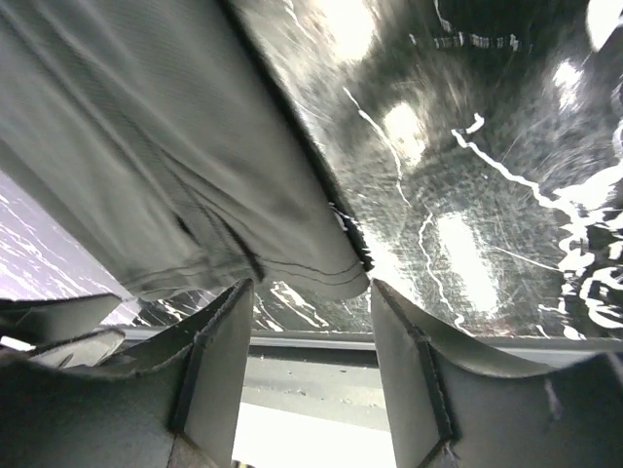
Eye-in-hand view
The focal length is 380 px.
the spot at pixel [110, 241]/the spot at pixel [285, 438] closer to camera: the spot at pixel [110, 241]
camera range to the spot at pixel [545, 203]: 5.2 inches
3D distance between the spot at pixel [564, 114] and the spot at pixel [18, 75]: 9.3 inches
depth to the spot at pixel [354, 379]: 11.9 inches
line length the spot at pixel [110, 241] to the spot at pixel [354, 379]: 8.5 inches
